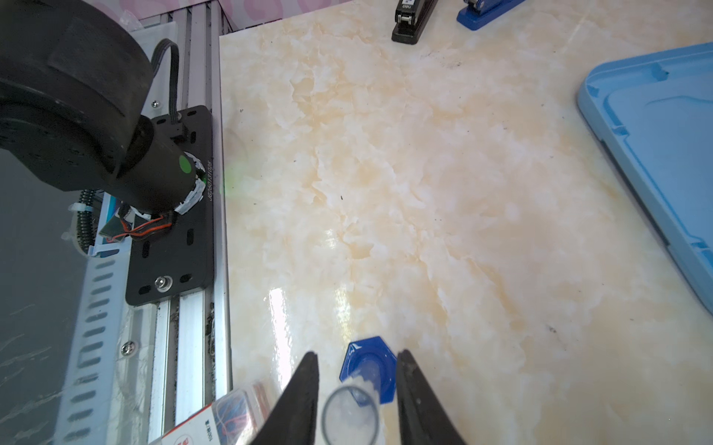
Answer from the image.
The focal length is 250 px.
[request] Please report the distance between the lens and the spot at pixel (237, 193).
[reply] In camera coordinates, the spot at pixel (237, 193) has a depth of 25.0 centimeters.
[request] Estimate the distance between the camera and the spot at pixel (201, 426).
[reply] From the viewpoint of this photo, the spot at pixel (201, 426) is 15.3 centimeters away.
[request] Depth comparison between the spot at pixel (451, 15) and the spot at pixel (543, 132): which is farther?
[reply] Given the spot at pixel (451, 15) and the spot at pixel (543, 132), the farther one from the lens is the spot at pixel (451, 15).
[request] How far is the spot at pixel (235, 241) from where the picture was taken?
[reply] From where the picture was taken, the spot at pixel (235, 241) is about 23.0 centimeters away.
